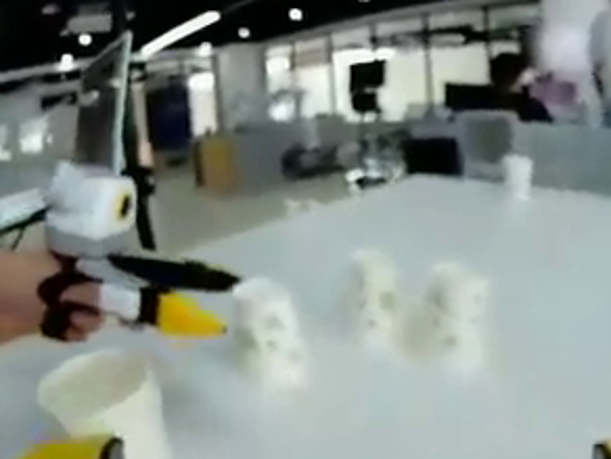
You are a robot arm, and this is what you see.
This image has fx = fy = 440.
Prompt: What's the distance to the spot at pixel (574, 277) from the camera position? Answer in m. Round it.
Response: around 0.50m

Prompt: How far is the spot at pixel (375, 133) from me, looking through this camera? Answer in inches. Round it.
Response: around 225in

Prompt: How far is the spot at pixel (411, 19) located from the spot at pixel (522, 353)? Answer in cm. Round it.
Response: around 597cm

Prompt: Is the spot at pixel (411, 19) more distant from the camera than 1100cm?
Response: no

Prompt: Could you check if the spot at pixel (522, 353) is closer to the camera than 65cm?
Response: yes

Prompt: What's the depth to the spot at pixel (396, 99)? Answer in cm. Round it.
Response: around 576cm

